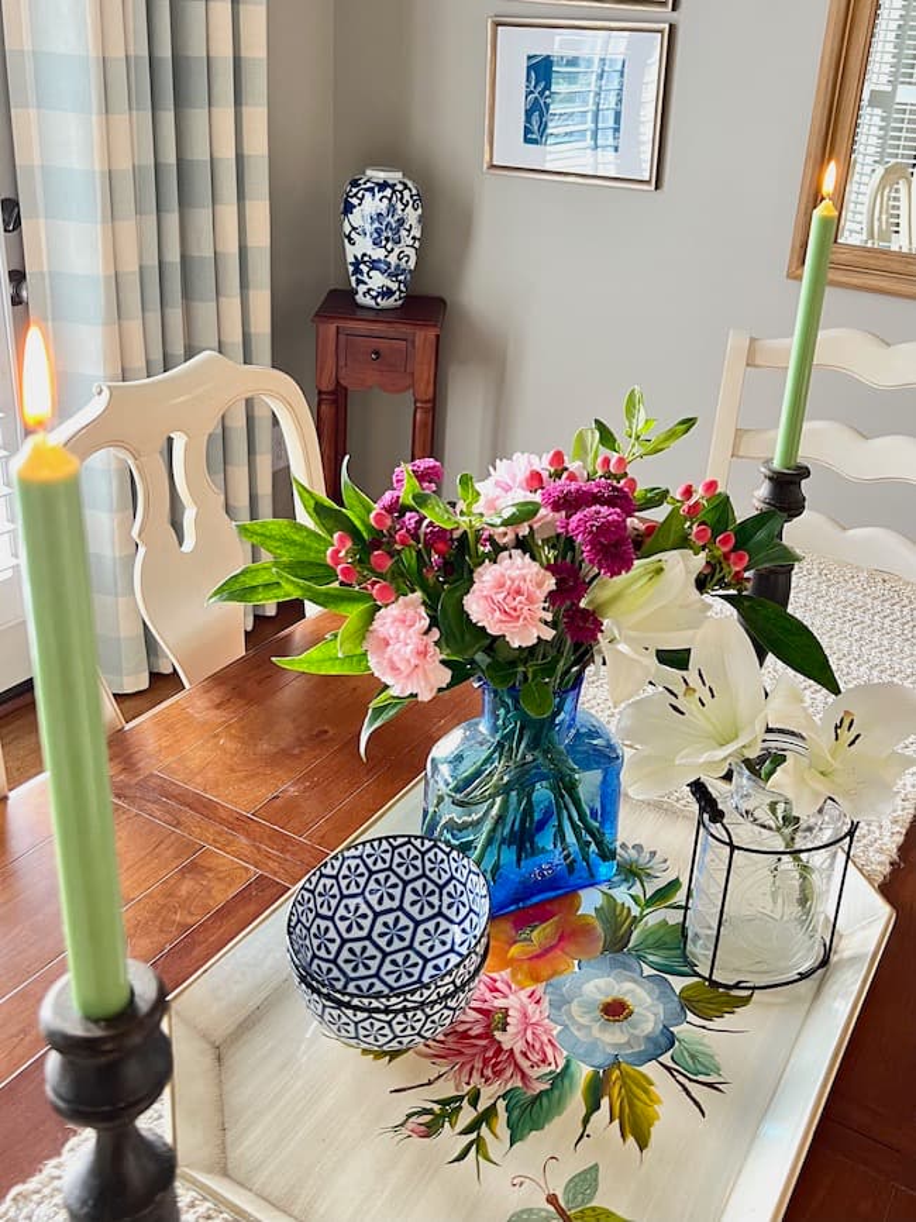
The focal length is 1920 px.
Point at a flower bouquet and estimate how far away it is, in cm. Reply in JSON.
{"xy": [526, 626], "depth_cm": 107.8}
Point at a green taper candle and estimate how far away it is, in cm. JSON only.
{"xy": [71, 699], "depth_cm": 77.8}
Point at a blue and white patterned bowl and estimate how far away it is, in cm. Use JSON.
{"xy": [391, 935], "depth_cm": 116.6}
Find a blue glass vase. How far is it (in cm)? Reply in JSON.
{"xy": [527, 797], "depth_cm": 119.8}
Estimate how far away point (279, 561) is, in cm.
115.9
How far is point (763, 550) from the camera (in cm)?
121.1
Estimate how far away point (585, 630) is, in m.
1.103
